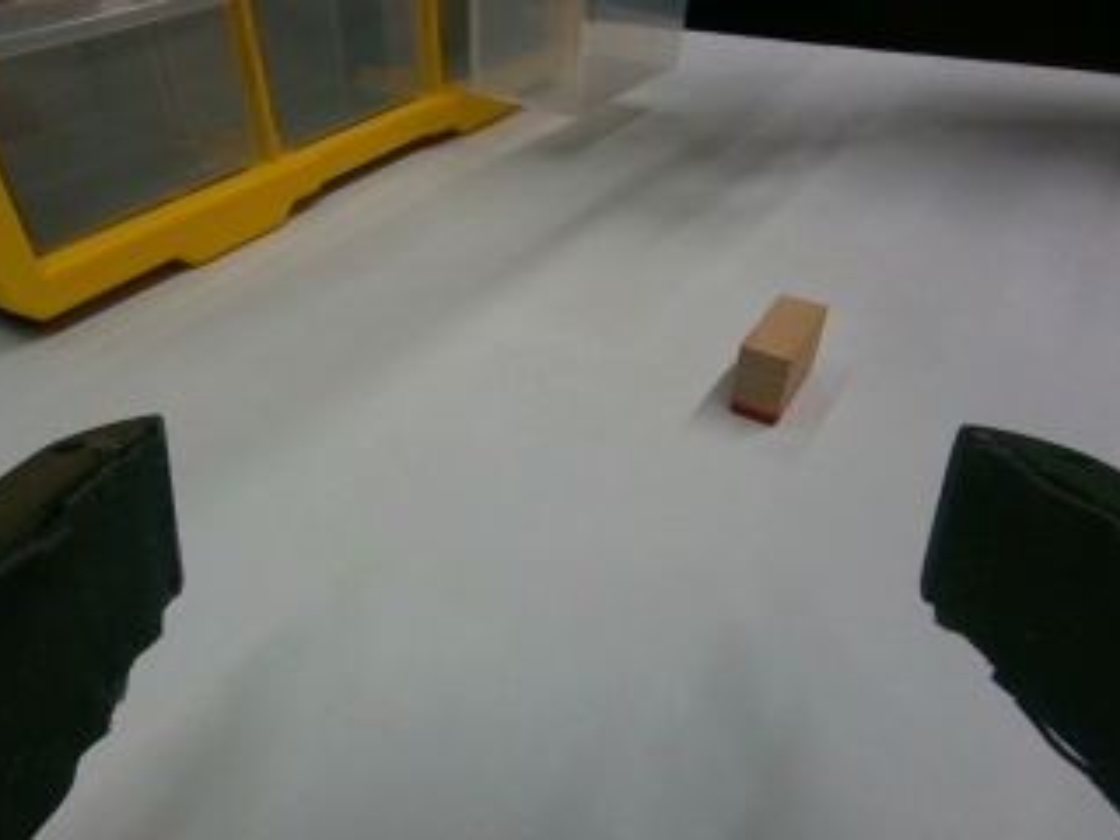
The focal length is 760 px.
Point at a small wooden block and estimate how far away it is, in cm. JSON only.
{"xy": [775, 358], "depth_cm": 21.4}
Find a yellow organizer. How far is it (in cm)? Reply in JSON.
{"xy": [253, 103], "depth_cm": 33.0}
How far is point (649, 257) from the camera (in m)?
0.316
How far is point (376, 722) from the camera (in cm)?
15.9
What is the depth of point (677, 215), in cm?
34.7
